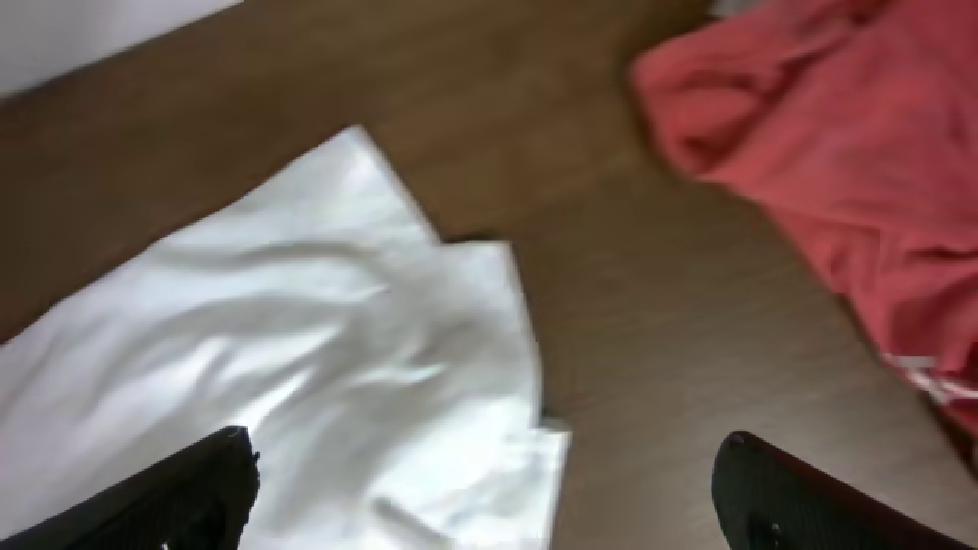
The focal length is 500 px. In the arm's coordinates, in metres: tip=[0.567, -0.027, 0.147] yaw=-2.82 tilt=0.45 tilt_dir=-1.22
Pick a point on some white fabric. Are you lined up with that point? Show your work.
White fabric: pixel (297, 323)
Where the gripper would land: (490, 349)
Offset right in the picture ≈ -0.098 m
Offset up in the picture ≈ 0.013 m
Picture right, in the arm's axes = (cos(yaw), sin(yaw)) = (cos(-2.82), sin(-2.82)) = (-0.949, -0.316)
Picture up, in the arm's axes = (-sin(yaw), cos(yaw)) = (0.316, -0.949)
Move = offset right × picture right + offset up × picture up = -0.098 × (-0.949, -0.316) + 0.013 × (0.316, -0.949) = (0.097, 0.019) m
Target = tip + move = (0.567, -0.027) + (0.097, 0.019) = (0.664, -0.008) m
Length of the move = √(0.097² + 0.019²) = 0.099 m
Lined up (within 0.02 m)? 0.099 ≥ 0.02, so no
